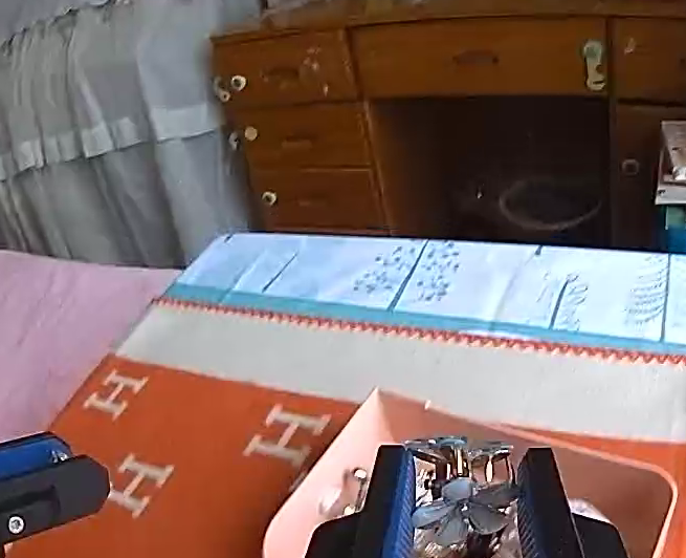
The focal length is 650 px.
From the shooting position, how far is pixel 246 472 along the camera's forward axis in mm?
396

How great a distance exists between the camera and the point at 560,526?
8.8 centimetres

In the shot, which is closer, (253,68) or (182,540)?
(182,540)

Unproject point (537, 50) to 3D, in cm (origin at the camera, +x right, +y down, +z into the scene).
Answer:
(33.3, -41.1, 105.8)

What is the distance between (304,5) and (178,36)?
0.301m

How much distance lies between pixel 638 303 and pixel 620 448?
0.461 ft

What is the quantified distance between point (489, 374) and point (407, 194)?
108.9 cm

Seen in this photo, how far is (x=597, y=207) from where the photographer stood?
1.339 m

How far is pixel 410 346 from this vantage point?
1.500ft

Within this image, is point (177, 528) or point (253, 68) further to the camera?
point (253, 68)

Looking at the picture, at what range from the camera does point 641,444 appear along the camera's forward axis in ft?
1.090

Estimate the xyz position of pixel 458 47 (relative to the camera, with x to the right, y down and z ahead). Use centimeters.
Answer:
(20.1, -42.9, 112.5)

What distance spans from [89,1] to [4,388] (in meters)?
1.073

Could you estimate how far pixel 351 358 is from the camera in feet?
1.521

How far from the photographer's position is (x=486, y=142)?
1496mm

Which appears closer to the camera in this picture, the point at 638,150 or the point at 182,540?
the point at 182,540

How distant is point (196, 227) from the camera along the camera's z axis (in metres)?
1.569

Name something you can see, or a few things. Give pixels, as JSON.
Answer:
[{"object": "pink box", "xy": [318, 502]}]
